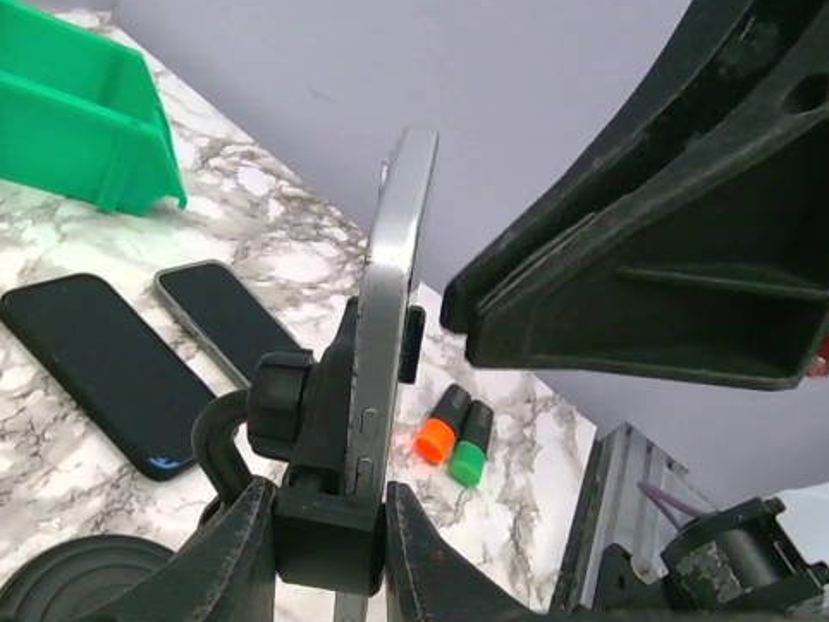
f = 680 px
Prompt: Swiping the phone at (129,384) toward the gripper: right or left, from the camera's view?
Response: right

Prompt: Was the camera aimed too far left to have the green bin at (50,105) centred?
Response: no

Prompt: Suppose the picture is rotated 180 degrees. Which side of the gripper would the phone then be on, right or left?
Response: right

